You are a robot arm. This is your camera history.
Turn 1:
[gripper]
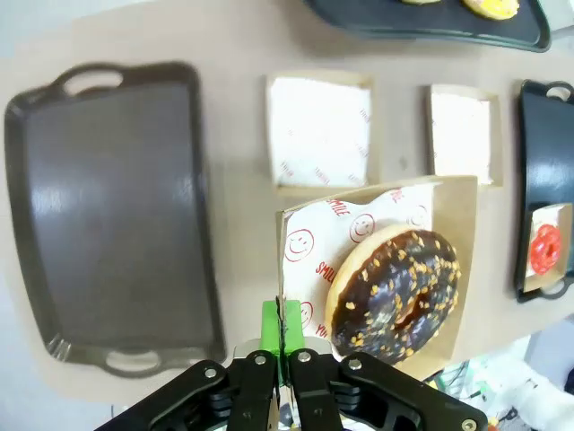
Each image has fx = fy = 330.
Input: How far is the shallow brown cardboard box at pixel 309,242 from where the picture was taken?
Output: 0.149 m.
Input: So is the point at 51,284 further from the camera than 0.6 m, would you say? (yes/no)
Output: No.
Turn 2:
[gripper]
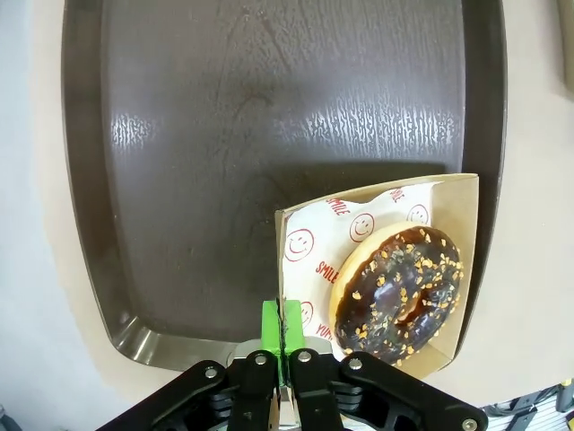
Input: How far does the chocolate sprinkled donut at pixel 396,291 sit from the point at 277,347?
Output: 0.075 m.
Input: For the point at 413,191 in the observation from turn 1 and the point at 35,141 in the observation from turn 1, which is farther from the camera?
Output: The point at 35,141 in the observation from turn 1.
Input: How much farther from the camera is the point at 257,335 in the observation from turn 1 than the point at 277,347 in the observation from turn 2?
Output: 0.310 m.
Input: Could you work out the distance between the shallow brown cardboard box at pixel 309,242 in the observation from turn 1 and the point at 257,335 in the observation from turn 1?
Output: 0.314 m.
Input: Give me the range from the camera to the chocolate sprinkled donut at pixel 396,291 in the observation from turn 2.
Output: 0.156 m.
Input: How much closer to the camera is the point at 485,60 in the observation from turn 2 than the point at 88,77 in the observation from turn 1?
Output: 0.173 m.
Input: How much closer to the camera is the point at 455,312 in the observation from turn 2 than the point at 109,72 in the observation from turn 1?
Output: 0.134 m.
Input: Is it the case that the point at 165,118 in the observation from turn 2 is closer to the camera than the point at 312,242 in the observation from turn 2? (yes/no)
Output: No.
